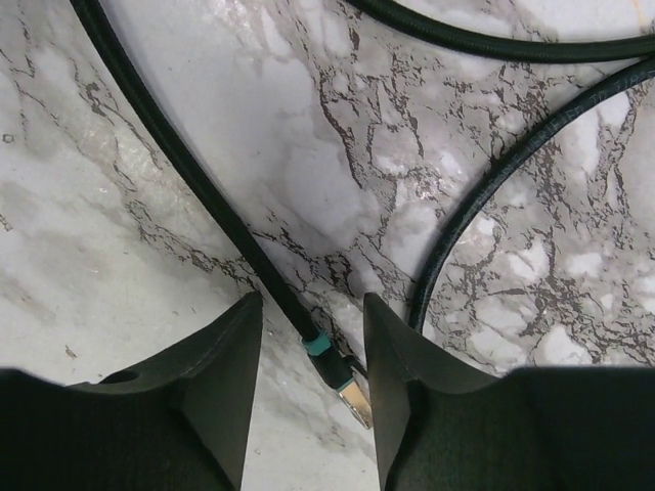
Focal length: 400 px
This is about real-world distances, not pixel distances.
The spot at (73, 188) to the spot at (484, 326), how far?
6 inches

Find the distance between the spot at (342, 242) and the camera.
6 inches

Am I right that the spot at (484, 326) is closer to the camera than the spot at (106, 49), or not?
No

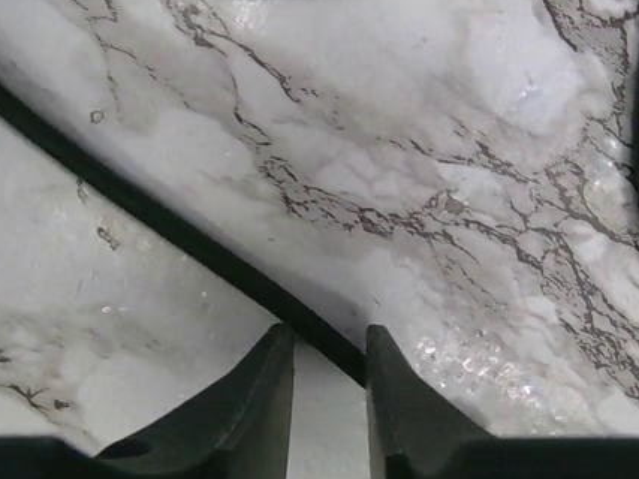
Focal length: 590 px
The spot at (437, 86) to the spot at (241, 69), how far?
2 inches

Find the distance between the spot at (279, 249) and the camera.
6 inches

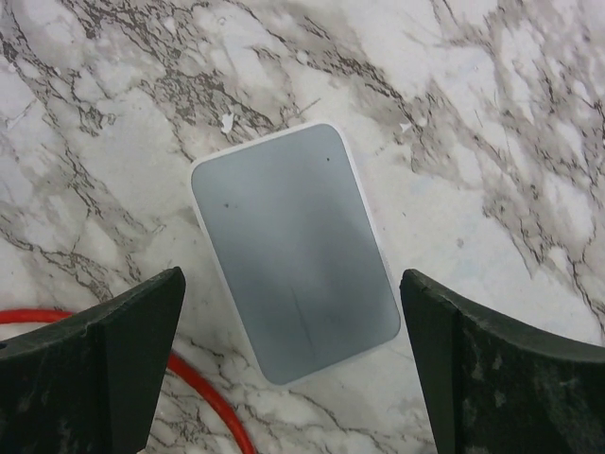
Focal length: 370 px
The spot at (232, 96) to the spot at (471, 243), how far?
5 inches

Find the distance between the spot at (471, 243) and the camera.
8 inches

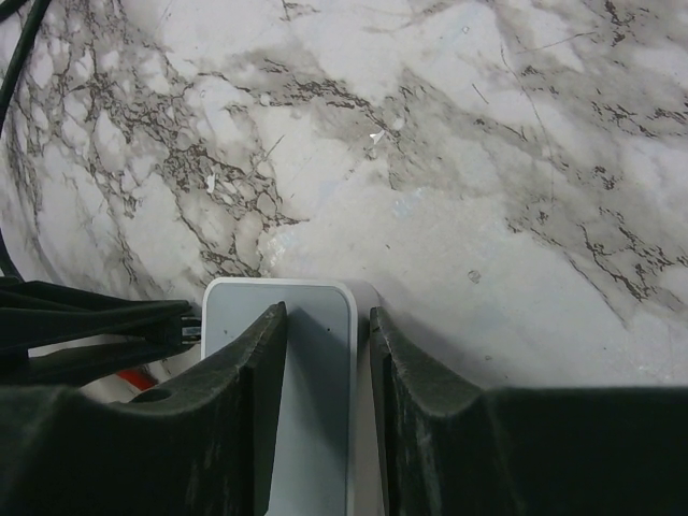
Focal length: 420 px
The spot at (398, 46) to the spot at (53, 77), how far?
9 inches

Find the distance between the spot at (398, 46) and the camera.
6 inches

